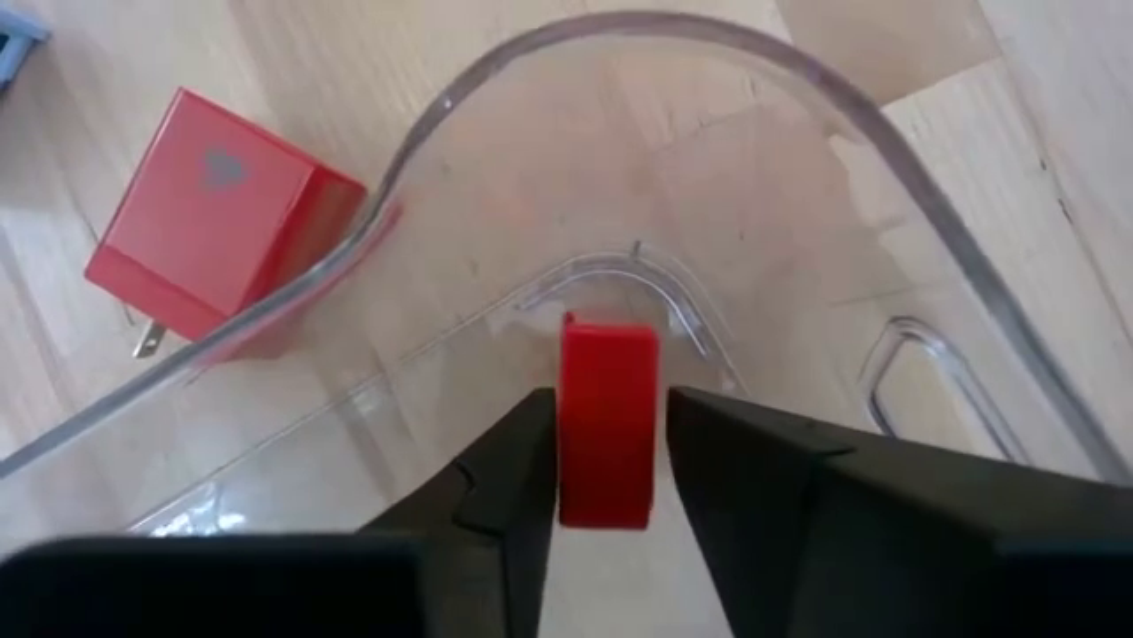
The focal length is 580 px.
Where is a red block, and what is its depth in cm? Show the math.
Position in the image: (608, 420)
Edges: (608, 321), (608, 529)
Span in pixels = 529 - 321 = 208 px
Real span ≈ 3.4 cm
Distance = focal length * real span / span in pixels = 580 * 3.4 / 208 = 9.5 cm
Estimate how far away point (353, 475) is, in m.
0.167
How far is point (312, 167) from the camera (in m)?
0.139
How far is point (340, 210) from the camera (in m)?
0.156
